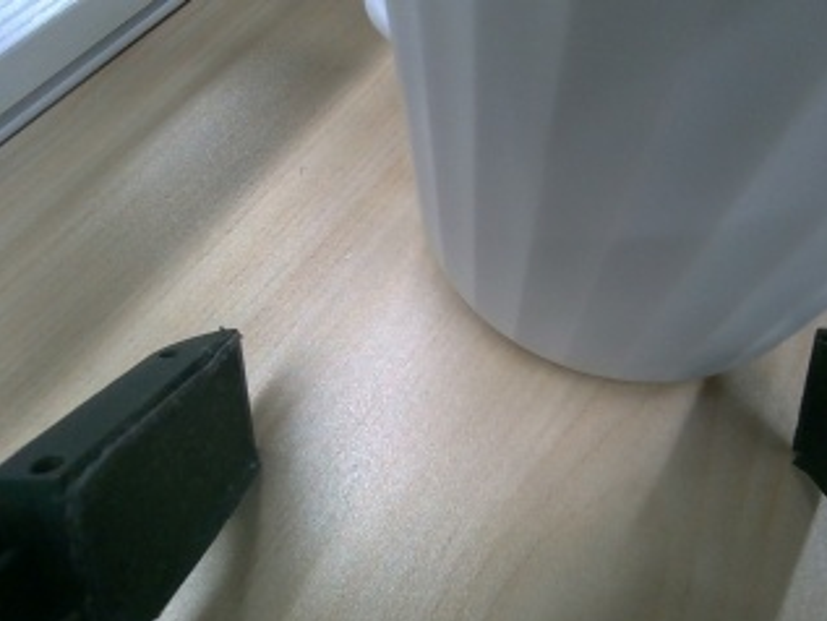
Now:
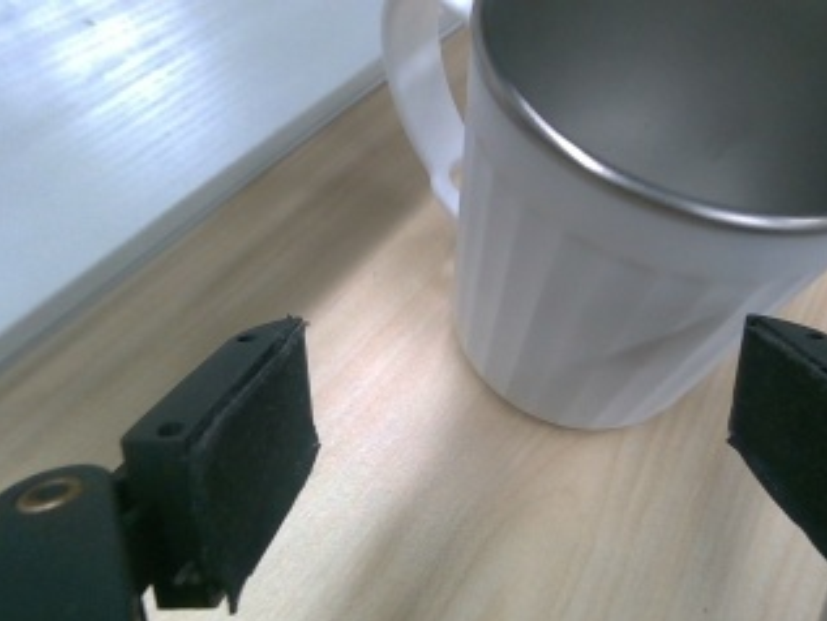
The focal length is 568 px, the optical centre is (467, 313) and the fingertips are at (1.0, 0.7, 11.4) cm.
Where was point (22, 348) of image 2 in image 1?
out of view
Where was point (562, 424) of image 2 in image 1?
[615, 377]
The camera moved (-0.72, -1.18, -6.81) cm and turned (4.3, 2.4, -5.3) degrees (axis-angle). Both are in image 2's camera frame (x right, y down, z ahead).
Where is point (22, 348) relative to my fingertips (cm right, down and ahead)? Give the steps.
Same point in image 1: out of view, so can't triangulate
Depth by eye ~ 15.9 cm
Right of the camera = (x - centre x) * depth / focal length = (22 - 467) * 15.9 / 568 = -12.5 cm
Down from the camera = (y - centre y) * depth / focal length = (348 - 313) * 15.9 / 568 = 1.0 cm
From the fingertips = (right, down, depth) - fingertips = (-12.5, 1.0, 15.9) - (1.0, 0.7, 11.4) = (-13.5, 0.3, 4.5) cm
Between the fingers? no
